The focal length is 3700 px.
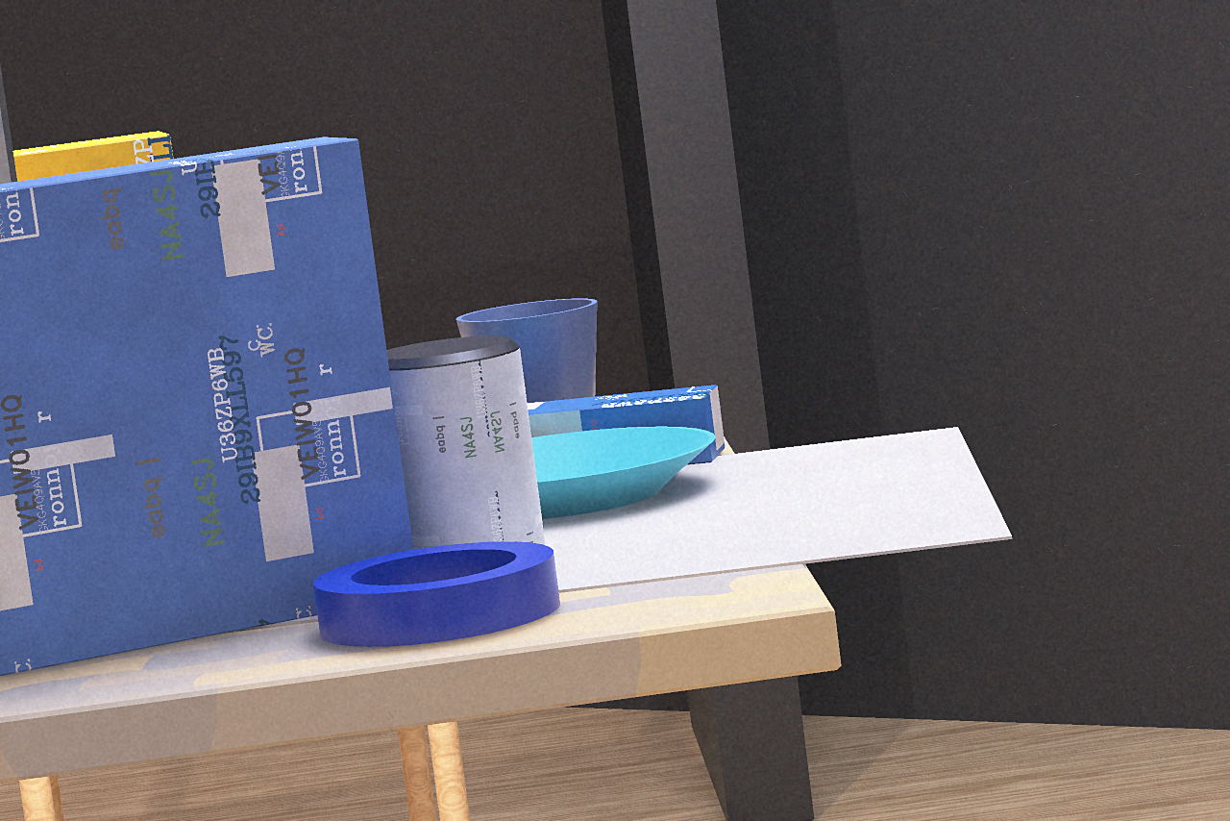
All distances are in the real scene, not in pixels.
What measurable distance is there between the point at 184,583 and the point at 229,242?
0.158 m

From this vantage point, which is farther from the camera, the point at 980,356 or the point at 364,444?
the point at 980,356

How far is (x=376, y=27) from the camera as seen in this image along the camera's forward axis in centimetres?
526.0

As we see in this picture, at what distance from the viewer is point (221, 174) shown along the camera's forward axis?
5.565ft

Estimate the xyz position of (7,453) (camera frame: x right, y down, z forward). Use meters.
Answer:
(-0.275, 0.019, 1.672)

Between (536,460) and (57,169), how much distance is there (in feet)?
1.141

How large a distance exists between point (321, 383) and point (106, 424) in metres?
0.103

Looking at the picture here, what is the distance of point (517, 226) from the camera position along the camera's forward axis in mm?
5178

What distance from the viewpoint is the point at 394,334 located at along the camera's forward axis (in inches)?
210.41

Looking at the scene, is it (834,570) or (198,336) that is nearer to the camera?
(198,336)

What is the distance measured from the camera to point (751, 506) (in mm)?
1883

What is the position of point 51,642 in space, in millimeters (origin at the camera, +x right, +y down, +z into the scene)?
(-257, 106, 1686)

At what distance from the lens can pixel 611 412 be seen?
204.8 cm

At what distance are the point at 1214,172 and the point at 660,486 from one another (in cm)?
270.1

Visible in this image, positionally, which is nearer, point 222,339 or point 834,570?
point 222,339

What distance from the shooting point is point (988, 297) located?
4754mm

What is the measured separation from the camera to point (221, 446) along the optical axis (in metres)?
1.707
